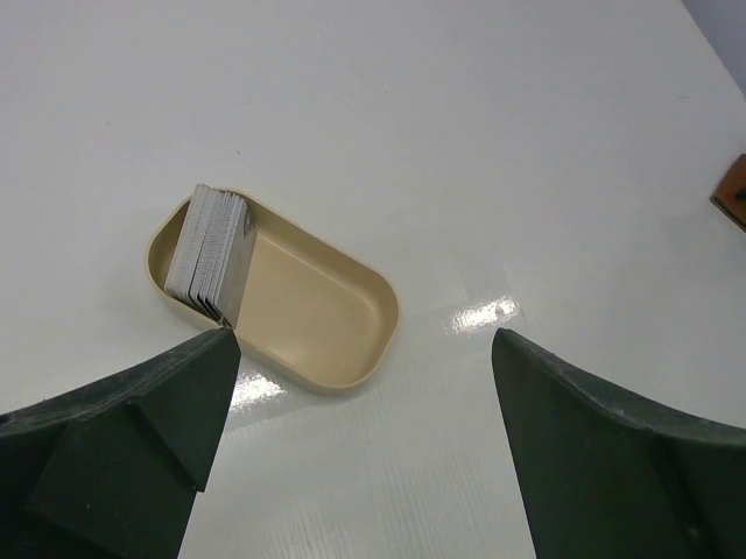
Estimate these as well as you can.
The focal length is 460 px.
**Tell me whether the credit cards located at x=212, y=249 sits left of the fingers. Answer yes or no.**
yes

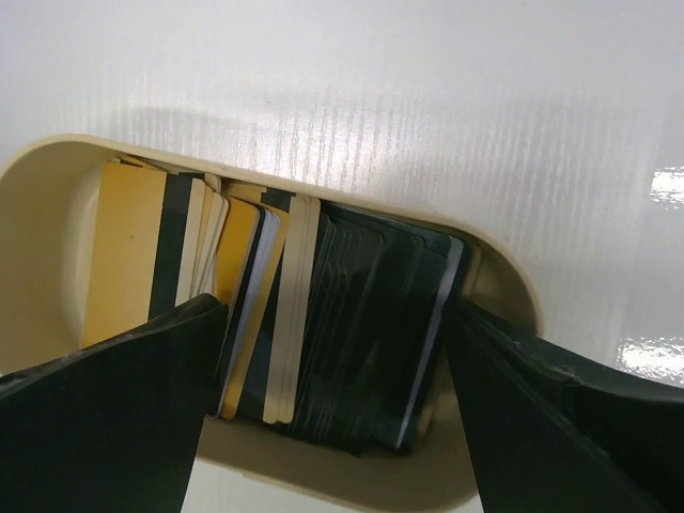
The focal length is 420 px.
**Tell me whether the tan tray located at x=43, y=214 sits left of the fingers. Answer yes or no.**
yes

